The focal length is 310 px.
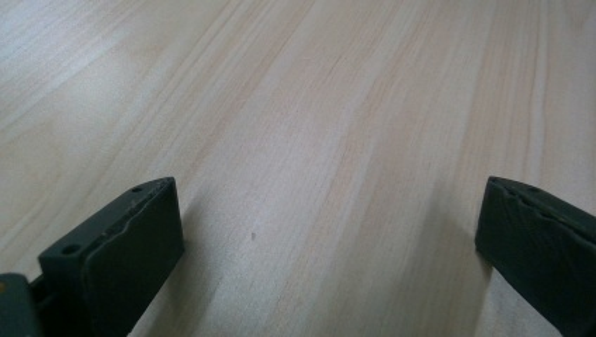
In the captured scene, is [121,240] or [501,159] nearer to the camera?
[121,240]

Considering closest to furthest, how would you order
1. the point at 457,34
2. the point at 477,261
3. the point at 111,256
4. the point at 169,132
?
1. the point at 111,256
2. the point at 477,261
3. the point at 169,132
4. the point at 457,34

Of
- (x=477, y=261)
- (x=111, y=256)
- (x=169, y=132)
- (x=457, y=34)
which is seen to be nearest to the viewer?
(x=111, y=256)

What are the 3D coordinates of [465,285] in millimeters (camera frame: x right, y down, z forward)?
(52, 36, 94)

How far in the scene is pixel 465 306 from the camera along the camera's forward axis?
0.091 metres

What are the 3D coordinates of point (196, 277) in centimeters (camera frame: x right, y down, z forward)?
(-3.2, 3.4, 9.4)

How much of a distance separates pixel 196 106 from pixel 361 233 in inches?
3.19

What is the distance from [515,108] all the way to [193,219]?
0.434 feet

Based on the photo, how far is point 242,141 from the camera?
0.116 metres

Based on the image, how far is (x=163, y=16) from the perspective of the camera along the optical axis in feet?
0.479

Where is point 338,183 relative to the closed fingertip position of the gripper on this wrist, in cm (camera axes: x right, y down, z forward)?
(0.5, -0.2, -0.5)

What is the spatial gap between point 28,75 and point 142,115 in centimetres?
5.7

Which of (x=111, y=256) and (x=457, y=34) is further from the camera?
(x=457, y=34)

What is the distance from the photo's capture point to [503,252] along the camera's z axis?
0.245 ft

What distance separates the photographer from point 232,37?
14.0 cm

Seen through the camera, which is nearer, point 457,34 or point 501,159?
point 501,159

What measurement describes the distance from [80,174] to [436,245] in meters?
0.126

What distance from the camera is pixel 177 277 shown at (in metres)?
0.094

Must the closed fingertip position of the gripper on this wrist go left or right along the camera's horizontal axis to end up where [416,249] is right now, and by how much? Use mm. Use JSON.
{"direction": "right", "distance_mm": 29}

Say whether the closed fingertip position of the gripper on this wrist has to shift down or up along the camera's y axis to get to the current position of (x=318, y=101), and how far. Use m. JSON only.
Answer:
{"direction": "up", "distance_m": 0.035}

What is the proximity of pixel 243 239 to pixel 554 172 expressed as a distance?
0.114 metres

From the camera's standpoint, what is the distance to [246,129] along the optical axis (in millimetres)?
118

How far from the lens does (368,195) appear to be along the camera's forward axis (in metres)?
0.106

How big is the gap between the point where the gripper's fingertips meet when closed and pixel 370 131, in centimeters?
2.9

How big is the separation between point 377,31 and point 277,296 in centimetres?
12.2

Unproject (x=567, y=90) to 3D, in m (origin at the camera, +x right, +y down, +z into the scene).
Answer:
(0.113, -0.033, 0.127)

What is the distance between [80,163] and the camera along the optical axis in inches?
4.38
